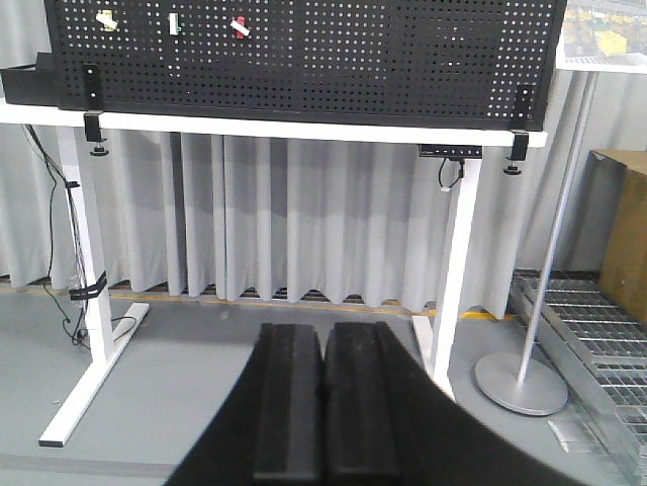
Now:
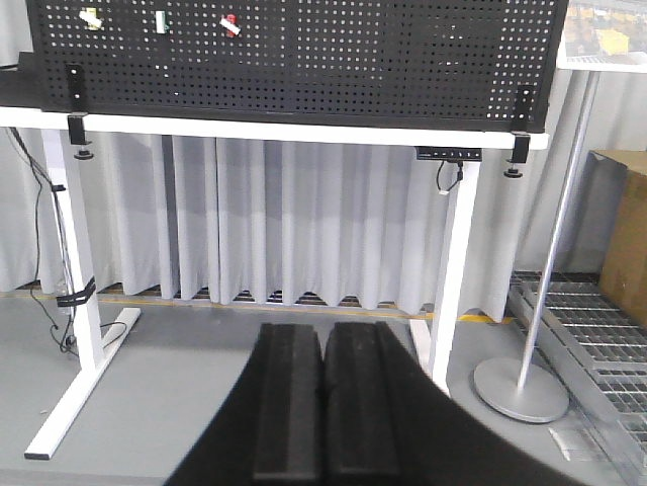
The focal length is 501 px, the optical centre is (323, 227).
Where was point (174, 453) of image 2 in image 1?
[183, 441]
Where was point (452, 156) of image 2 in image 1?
[453, 153]
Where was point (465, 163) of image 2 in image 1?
[466, 161]
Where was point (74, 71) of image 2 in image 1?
[90, 71]
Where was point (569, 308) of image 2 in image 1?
[569, 305]
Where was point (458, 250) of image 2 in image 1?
[460, 246]
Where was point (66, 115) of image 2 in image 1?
[82, 113]
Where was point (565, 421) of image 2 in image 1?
[564, 414]
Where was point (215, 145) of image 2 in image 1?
[223, 143]
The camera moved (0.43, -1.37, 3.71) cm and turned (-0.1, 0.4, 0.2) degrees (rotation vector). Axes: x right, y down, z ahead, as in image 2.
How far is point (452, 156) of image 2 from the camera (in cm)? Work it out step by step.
Match in image 1: (453, 153)
Lens distortion: small
Corrected for the turn = (453, 153) rotated by (0.1, -0.4, -0.2) degrees = (449, 152)
Disparity in y = 152 − 156 = -4 px, too small to triangulate
Depth ≈ 99.7 cm
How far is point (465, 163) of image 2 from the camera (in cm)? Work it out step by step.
Match in image 1: (466, 161)
Lens distortion: small
Corrected for the turn = (466, 161) rotated by (0.1, -0.4, -0.2) degrees = (462, 160)
Disparity in x = 462 − 465 = -3 px, too small to triangulate
Depth ≈ 124.4 cm
